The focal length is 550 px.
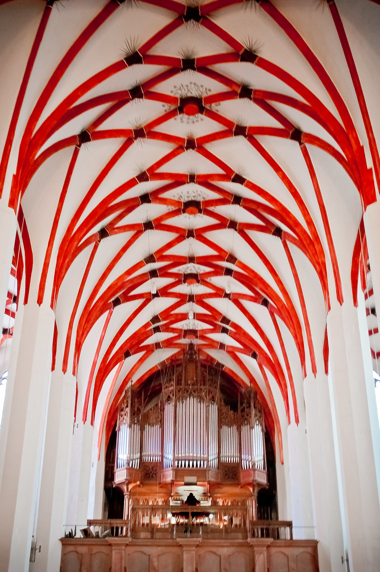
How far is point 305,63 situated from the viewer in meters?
11.7

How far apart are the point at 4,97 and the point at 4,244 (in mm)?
2951

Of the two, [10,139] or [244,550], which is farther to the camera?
[244,550]

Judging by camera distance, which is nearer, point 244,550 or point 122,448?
point 244,550

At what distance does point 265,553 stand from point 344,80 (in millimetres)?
12428

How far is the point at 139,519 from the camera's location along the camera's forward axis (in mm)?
20406

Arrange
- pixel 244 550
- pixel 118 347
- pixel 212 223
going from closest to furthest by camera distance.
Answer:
1. pixel 244 550
2. pixel 212 223
3. pixel 118 347

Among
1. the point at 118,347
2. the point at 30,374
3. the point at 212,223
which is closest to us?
the point at 30,374

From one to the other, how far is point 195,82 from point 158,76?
0.93m

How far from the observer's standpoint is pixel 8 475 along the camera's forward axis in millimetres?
12062

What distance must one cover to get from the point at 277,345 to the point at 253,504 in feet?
21.9

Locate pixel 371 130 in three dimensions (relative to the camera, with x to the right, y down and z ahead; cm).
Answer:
(349, -299, 1060)

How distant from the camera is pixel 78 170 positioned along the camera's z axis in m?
14.6

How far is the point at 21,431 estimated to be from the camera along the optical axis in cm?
1238

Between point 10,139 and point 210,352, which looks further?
point 210,352

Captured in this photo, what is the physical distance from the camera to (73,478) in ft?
67.5

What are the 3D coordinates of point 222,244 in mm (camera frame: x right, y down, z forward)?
(1151, -1462, 19516)

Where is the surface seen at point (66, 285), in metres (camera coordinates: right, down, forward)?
(-3.96, -0.03, 17.64)

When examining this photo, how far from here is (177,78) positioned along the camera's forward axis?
13359 millimetres

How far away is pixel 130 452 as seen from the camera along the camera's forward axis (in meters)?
23.9

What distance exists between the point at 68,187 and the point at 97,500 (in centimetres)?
1515

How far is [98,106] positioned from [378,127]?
261 inches

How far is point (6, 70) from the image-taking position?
10.6m
